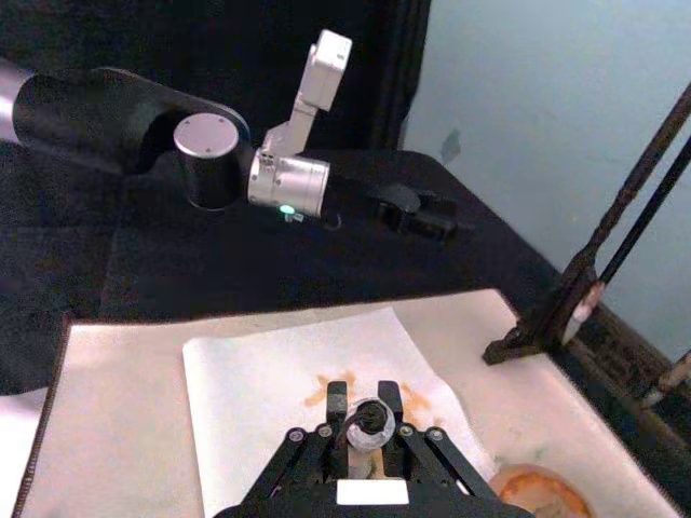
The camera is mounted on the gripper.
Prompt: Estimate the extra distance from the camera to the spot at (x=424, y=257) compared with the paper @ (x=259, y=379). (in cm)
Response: About 20.4 centimeters.

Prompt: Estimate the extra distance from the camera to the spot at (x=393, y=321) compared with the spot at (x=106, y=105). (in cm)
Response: About 8.9 centimeters.

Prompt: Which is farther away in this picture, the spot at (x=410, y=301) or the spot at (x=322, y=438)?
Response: The spot at (x=410, y=301) is farther.

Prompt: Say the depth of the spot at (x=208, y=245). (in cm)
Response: Approximately 55.0 centimeters.

